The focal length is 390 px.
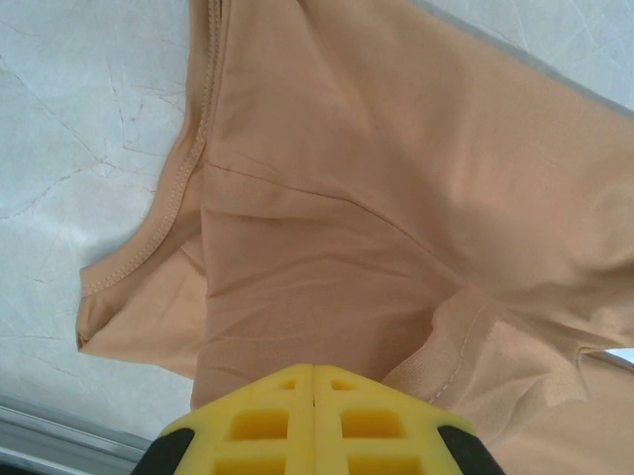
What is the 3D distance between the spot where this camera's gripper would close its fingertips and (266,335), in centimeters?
10.5

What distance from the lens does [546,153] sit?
183 mm

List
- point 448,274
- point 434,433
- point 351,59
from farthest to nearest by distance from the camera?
1. point 448,274
2. point 351,59
3. point 434,433

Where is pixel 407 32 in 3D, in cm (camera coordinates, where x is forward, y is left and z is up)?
(17.2, -4.3, 9.2)

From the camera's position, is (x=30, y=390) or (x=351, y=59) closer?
(x=351, y=59)

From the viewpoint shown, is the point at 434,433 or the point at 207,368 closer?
the point at 434,433

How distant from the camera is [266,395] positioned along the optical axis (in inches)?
2.91

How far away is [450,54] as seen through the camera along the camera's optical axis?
0.174 metres

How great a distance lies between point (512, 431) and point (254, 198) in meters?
0.182

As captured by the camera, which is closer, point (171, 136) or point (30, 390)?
point (171, 136)

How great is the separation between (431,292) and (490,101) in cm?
9.5

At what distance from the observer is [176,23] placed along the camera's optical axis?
172 millimetres

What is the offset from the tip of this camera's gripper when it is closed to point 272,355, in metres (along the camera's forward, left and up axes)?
(0.102, 0.020, -0.024)

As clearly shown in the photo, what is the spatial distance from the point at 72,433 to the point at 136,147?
17.4 centimetres

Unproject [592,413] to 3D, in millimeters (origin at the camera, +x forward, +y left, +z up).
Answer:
(211, -154, -96)

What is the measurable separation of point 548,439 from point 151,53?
0.945 feet

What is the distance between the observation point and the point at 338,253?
0.192 metres

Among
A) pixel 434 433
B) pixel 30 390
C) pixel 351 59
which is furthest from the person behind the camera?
pixel 30 390

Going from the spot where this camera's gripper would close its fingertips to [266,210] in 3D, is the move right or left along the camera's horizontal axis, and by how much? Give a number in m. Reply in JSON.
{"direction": "left", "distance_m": 0.022}

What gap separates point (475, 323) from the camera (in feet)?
0.635

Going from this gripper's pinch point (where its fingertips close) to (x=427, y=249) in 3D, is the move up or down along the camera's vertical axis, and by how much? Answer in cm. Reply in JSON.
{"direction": "up", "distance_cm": 3.0}

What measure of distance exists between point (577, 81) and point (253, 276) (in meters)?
0.176

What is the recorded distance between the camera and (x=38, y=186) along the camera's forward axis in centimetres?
19.1

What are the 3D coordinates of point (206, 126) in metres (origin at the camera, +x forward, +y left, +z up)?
(0.184, 0.050, 0.053)

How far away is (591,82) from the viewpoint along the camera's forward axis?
176 mm

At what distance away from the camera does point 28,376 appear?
0.713 feet

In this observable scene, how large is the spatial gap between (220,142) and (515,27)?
143 mm
